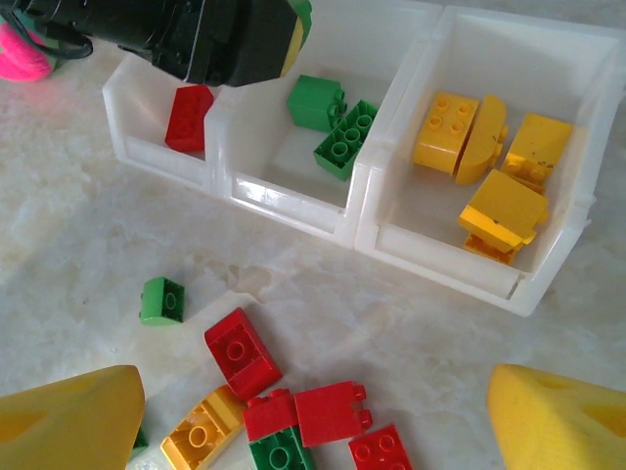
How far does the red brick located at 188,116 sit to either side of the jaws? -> left: 0.118 metres
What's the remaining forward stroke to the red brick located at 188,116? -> ~0.310 metres
